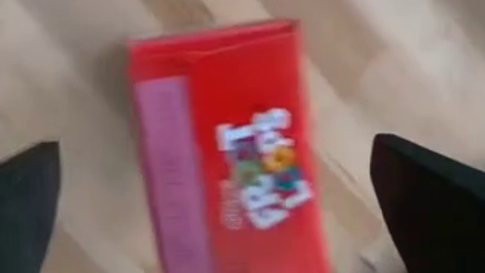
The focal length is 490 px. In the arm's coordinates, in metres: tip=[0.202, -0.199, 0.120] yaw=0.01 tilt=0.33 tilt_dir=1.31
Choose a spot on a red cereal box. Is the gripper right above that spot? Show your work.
Red cereal box: pixel (229, 161)
Where the gripper would land: (215, 146)
Offset right in the picture: about 0.004 m
Offset up in the picture: about -0.003 m
Picture right, in the arm's axes = (cos(yaw), sin(yaw)) = (cos(0.01), sin(0.01)) = (1.000, 0.010)
Picture up, in the arm's axes = (-sin(yaw), cos(yaw)) = (-0.010, 1.000)
Move = offset right * picture right + offset up * picture up = 0.004 * (1.000, 0.010) + (-0.003) * (-0.010, 1.000) = (0.004, -0.003) m
New position = tip + move = (0.202, -0.199) + (0.004, -0.003) = (0.206, -0.202) m
Length of the move = sqrt(0.004^2 + (-0.003)^2) = 0.005 m
Lined up (within 0.02 m)? 0.005 < 0.02, so yes
